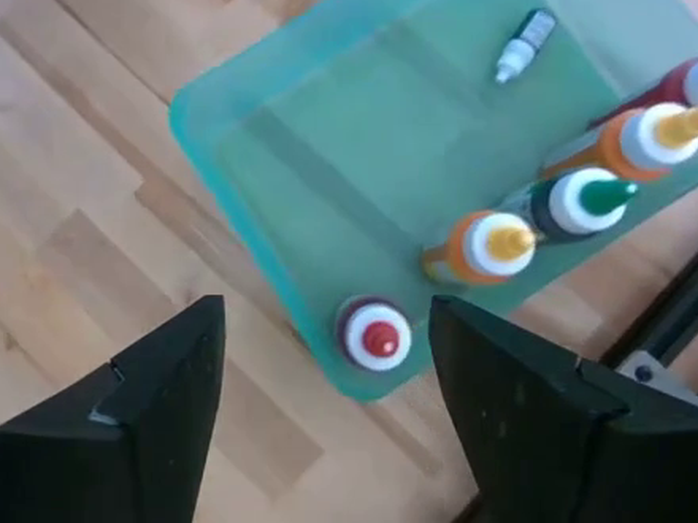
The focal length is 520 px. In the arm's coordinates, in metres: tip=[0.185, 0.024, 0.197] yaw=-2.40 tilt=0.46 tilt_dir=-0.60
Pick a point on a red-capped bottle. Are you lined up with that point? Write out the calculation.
Red-capped bottle: at (379, 333)
Going straight down, the gripper lands at: (344, 294)
Gap right in the image ≈ 0.015 m
Gap up in the image ≈ -0.014 m
Image right, in the arm's axes = (cos(yaw), sin(yaw)) = (cos(-2.40), sin(-2.40)) = (-0.737, -0.675)
Image up, in the arm's axes = (-sin(yaw), cos(yaw)) = (0.675, -0.737)
Move = gap right × image right + gap up × image up = 0.015 × (-0.737, -0.675) + (-0.014) × (0.675, -0.737) = (-0.021, 0.000) m
Goal = tip + move = (0.185, 0.024) + (-0.021, 0.000) = (0.164, 0.024) m
Length of the move = √((-0.021)² + 0.000²) = 0.021 m
Lined up (within 0.02 m)? 0.021 ≥ 0.02, so no
